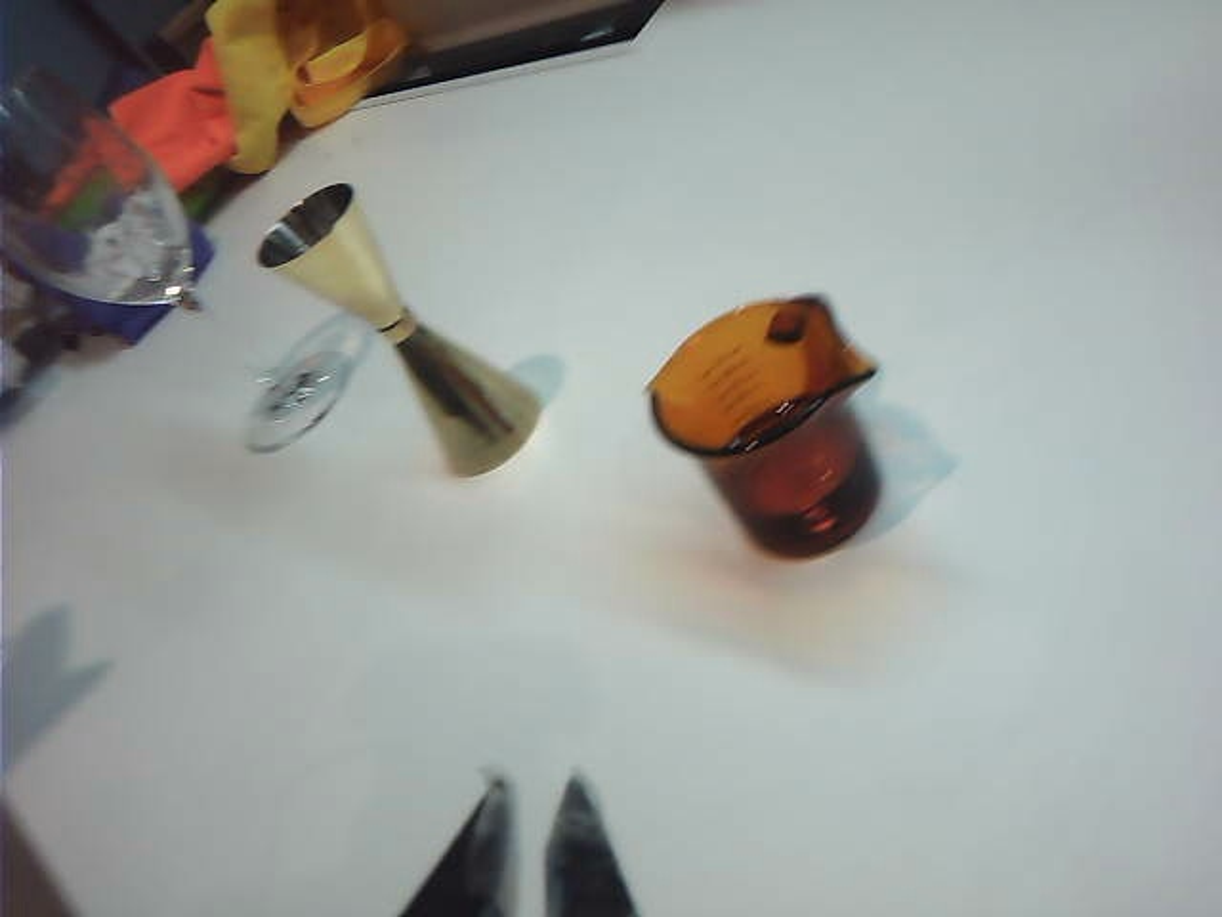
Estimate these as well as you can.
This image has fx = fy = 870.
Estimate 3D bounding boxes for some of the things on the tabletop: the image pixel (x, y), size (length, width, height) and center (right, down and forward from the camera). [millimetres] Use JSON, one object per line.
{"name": "amber glass beaker", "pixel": [760, 394], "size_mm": [59, 58, 62], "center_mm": [54, -7, 271]}

